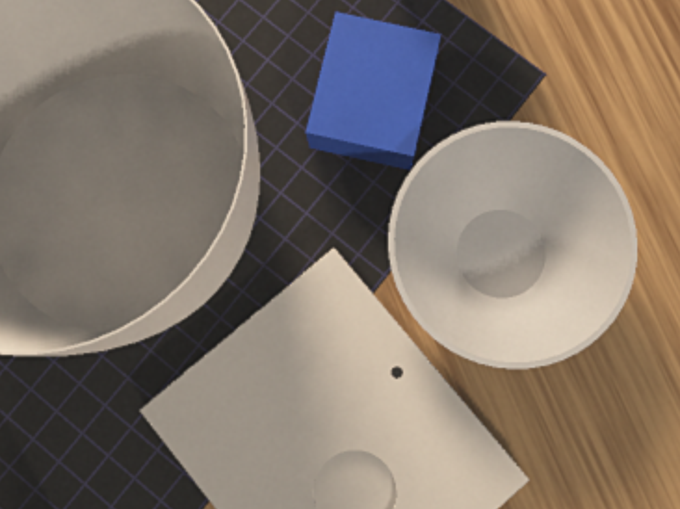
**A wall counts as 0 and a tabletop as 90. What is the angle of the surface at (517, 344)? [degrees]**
roughly 37°

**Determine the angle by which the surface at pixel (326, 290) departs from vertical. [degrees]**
roughly 90°

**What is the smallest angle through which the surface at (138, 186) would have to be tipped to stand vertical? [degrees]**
roughly 90°

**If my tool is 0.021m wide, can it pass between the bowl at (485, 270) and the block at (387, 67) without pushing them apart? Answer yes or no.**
no

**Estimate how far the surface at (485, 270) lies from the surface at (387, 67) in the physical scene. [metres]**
roughly 0.122m

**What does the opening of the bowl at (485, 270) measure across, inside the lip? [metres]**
roughly 0.118m

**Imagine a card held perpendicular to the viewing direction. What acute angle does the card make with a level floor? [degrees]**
roughly 7°

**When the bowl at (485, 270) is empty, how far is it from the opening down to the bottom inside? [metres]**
roughly 0.046m

